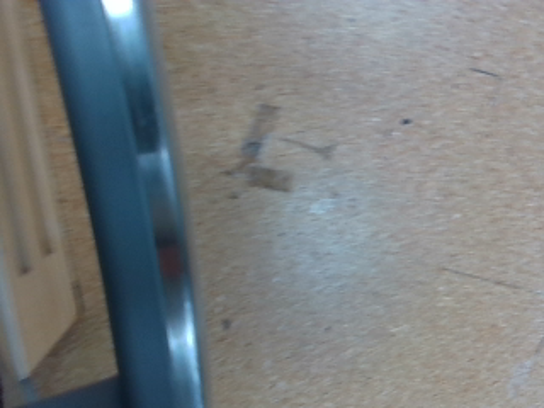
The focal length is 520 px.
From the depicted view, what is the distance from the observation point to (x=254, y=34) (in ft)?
0.87

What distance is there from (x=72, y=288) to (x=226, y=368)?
100mm

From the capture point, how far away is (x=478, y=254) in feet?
0.96

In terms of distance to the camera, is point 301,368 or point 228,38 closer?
point 228,38

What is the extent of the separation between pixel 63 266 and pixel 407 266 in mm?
190

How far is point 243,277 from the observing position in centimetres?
29.5

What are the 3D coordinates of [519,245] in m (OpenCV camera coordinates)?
(0.132, 0.024, 0.290)

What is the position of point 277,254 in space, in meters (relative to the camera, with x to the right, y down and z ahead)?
(-0.002, 0.029, 0.292)

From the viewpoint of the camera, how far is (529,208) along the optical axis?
28.5 centimetres

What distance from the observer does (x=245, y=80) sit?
269 millimetres

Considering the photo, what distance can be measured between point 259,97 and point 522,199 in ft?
0.50

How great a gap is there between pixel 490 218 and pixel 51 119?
0.790 feet

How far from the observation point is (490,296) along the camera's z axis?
298mm

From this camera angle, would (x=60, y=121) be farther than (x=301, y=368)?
No

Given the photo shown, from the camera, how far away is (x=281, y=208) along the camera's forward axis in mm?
286

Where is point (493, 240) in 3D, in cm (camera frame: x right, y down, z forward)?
(11.8, 2.1, 29.0)

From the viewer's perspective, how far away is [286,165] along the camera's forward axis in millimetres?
280

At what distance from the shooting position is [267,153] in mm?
278

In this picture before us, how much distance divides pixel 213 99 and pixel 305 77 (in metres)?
0.05

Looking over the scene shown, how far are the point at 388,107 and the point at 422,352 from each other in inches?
5.67

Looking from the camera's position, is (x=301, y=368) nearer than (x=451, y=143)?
No
